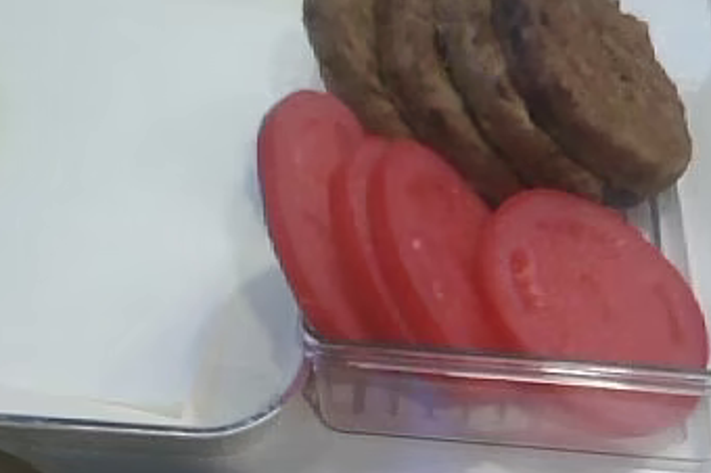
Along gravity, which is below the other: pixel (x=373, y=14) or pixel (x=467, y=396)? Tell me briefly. It's pixel (x=467, y=396).
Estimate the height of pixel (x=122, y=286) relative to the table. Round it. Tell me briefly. It's 0 cm up.
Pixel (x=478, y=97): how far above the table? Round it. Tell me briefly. Its height is 6 cm.
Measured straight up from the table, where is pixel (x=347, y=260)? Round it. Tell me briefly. Its height is 6 cm.
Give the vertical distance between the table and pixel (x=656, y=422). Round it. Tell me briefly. Its height is 2 cm.
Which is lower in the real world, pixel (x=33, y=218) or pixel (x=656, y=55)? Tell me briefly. It's pixel (x=33, y=218).
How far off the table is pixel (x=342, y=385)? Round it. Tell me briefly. It's 3 cm up.
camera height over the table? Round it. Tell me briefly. The camera is at 27 cm.
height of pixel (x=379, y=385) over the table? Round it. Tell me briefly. Its height is 3 cm.
